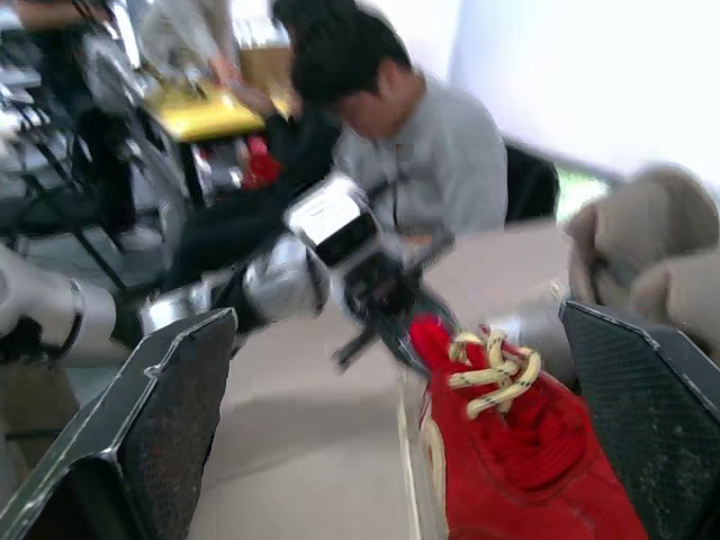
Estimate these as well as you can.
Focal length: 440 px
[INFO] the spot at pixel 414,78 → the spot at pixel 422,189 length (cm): 22
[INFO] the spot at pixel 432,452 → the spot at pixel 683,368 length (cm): 15
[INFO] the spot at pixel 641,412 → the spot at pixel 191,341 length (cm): 8
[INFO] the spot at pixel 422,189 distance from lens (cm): 92
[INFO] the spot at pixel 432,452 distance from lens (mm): 203
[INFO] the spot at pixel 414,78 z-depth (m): 0.87
